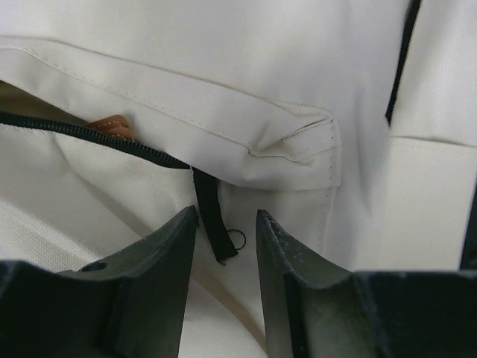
Do I correct left or right to get aligned with the black zipper at (133, 148)?
A: right B: left
B
In the left-right direction, how far is the black strap at (206, 184) from the fingers? I need it in cm. No need to be exact.
left 1 centimeter
What depth does the camera see the black zipper at (133, 148) at?
A: 29 centimeters B: 13 centimeters
B
